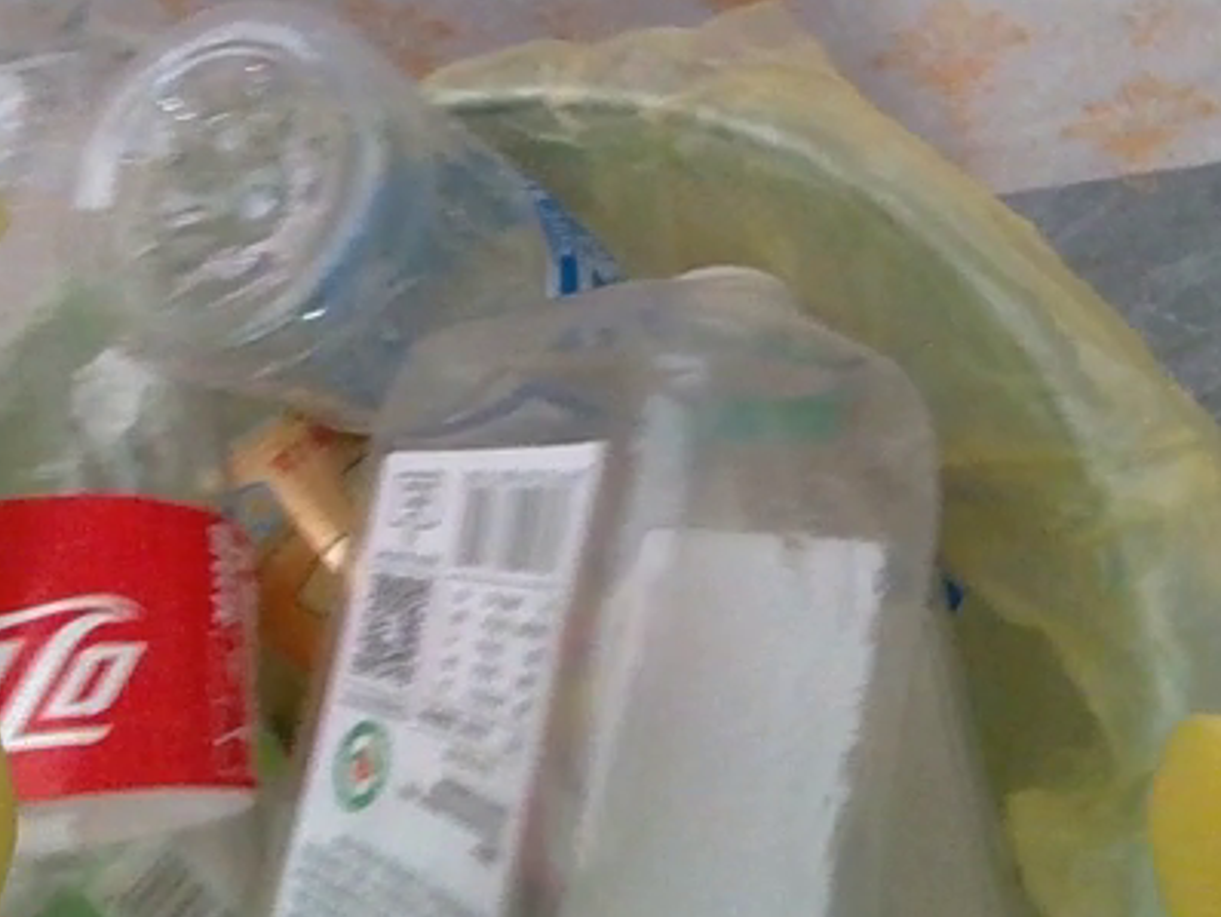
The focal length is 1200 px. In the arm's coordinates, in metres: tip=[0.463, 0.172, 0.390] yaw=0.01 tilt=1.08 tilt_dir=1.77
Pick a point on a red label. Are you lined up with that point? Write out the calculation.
Red label: pixel (84, 617)
Going straight down, the gripper lands at: (751, 890)
Error right in the picture ≈ -0.098 m
Error up in the picture ≈ 0.041 m
Picture right, in the arm's axes = (cos(yaw), sin(yaw)) = (cos(0.01), sin(0.01)) = (1.000, 0.010)
Picture up, in the arm's axes = (-sin(yaw), cos(yaw)) = (-0.010, 1.000)
Move = error right × picture right + error up × picture up = -0.098 × (1.000, 0.010) + 0.041 × (-0.010, 1.000) = (-0.098, 0.040) m
Target = tip + move = (0.463, 0.172) + (-0.098, 0.040) = (0.365, 0.212) m
Length of the move = √((-0.098)² + 0.040²) = 0.106 m
Lined up (within 0.02 m)? 0.106 ≥ 0.02, so no
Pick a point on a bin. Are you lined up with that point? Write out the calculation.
Bin: pixel (731, 127)
Going straight down, the gripper lands at: (751, 890)
Error right in the picture ≈ 0.001 m
Error up in the picture ≈ 0.151 m
Picture right, in the arm's axes = (cos(yaw), sin(yaw)) = (cos(0.01), sin(0.01)) = (1.000, 0.010)
Picture up, in the arm's axes = (-sin(yaw), cos(yaw)) = (-0.010, 1.000)
Move = error right × picture right + error up × picture up = 0.001 × (1.000, 0.010) + 0.151 × (-0.010, 1.000) = (-0.001, 0.151) m
Target = tip + move = (0.463, 0.172) + (-0.001, 0.151) = (0.462, 0.323) m
Length of the move = √((-0.001)² + 0.151²) = 0.151 m
Lined up (within 0.02 m)? 0.151 ≥ 0.02, so no
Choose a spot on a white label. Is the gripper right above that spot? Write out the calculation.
White label: pixel (464, 571)
Going straight down, the gripper lands at: (751, 890)
Error right in the picture ≈ -0.038 m
Error up in the picture ≈ 0.043 m
Picture right, in the arm's axes = (cos(yaw), sin(yaw)) = (cos(0.01), sin(0.01)) = (1.000, 0.010)
Picture up, in the arm's axes = (-sin(yaw), cos(yaw)) = (-0.010, 1.000)
Move = error right × picture right + error up × picture up = -0.038 × (1.000, 0.010) + 0.043 × (-0.010, 1.000) = (-0.038, 0.043) m
Target = tip + move = (0.463, 0.172) + (-0.038, 0.043) = (0.425, 0.215) m
Length of the move = √((-0.038)² + 0.043²) = 0.057 m
Lined up (within 0.02 m)? 0.057 ≥ 0.02, so no
